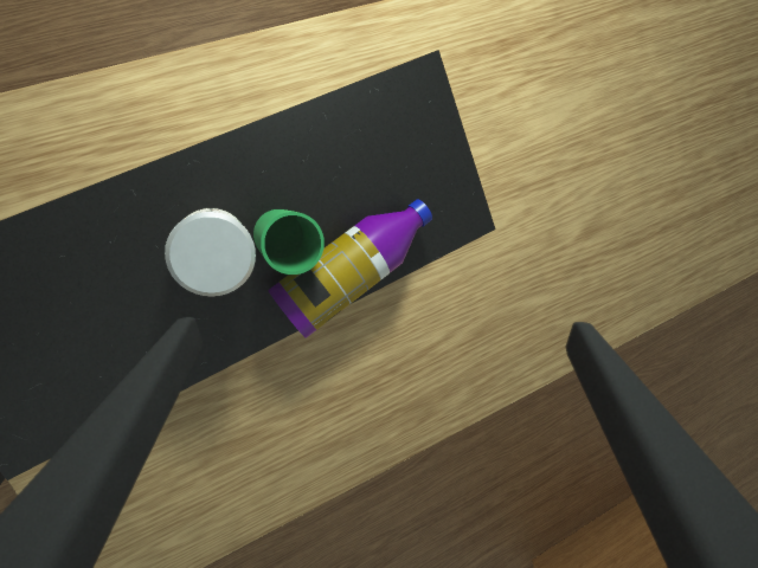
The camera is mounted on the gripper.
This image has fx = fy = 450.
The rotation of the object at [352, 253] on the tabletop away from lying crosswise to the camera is 34 deg.
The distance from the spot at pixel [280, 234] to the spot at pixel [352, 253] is 4 inches.
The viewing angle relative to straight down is 22 deg.
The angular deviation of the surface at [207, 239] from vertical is 90 deg.
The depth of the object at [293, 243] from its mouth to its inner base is 4 inches.
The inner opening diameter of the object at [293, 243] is 2 inches.
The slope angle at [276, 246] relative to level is 0 deg.
